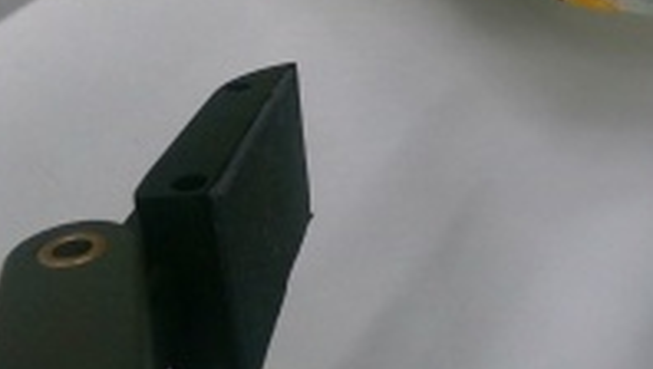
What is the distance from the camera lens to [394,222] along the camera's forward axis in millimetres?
171

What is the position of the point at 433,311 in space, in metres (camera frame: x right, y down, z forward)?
(0.024, 0.028, 0.161)

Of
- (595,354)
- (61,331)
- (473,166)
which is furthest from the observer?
(473,166)

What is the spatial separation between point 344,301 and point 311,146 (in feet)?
0.135

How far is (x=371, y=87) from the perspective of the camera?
19.1 centimetres

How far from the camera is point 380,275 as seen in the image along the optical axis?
16.5 centimetres

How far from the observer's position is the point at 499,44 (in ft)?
0.650

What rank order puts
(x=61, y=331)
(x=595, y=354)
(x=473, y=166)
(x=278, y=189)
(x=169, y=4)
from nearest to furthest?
(x=61, y=331)
(x=278, y=189)
(x=595, y=354)
(x=473, y=166)
(x=169, y=4)

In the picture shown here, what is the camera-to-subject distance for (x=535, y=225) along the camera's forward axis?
17.0 centimetres

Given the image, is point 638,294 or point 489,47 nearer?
point 638,294

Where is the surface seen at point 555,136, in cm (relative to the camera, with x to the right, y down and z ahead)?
(6.1, -1.3, 18.3)

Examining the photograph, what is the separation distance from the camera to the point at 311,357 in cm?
15.6

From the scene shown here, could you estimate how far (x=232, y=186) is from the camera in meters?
0.082

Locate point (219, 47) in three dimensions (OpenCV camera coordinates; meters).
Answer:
(-0.028, -0.037, 0.197)

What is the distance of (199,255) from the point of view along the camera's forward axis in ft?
0.264

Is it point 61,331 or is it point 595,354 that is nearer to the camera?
point 61,331

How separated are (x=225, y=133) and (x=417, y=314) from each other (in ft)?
0.275

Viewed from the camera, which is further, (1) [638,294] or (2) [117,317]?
(1) [638,294]

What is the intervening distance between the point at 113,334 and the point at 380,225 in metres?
0.109

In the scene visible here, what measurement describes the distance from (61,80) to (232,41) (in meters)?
0.043

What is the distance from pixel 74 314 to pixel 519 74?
15.1cm

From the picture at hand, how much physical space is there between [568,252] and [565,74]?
0.181 ft

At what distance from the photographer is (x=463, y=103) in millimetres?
188
